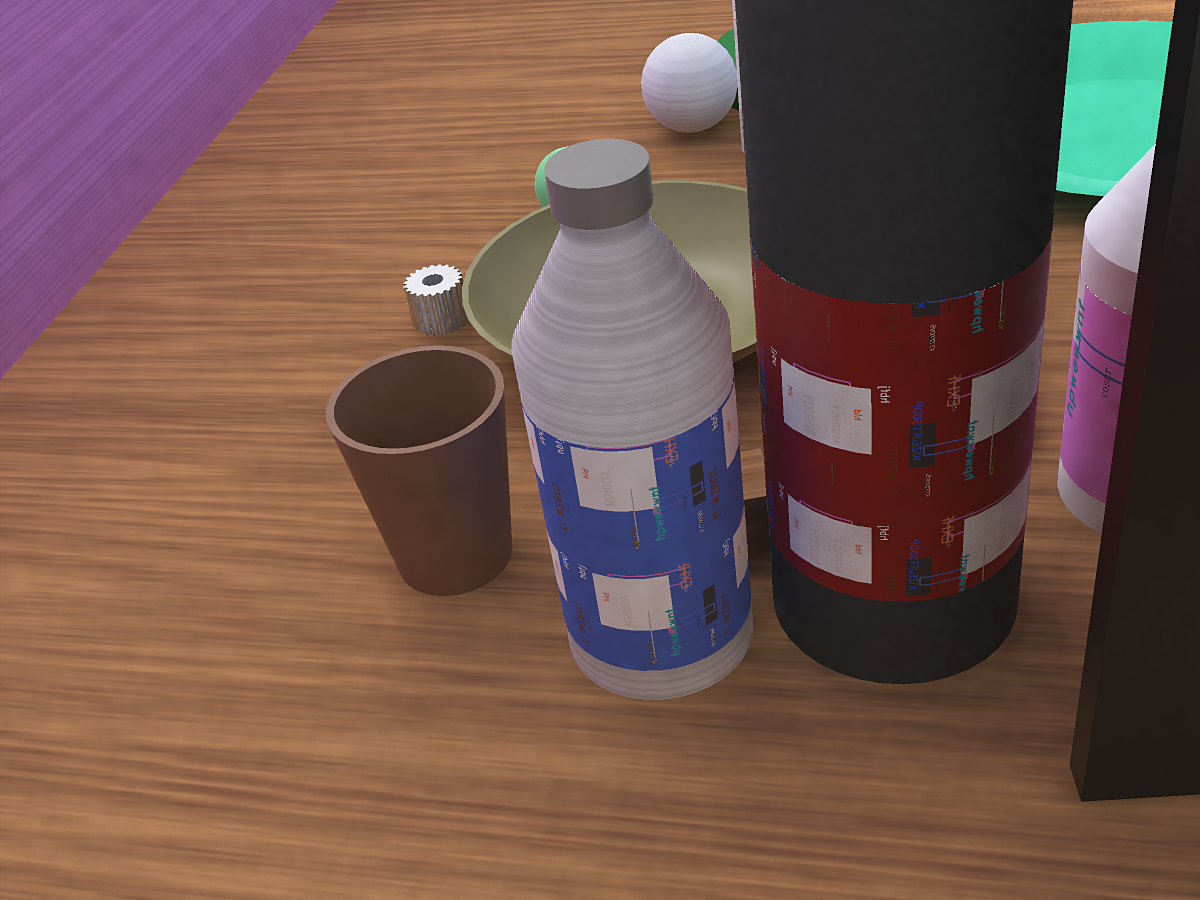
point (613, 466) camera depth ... 16.3 inches
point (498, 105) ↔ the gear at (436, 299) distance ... 10.4 inches
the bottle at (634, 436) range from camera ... 16.0 inches
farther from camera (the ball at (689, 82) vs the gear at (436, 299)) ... the ball
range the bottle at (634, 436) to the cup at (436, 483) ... 4.3 inches
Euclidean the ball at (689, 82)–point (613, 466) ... 16.8 inches
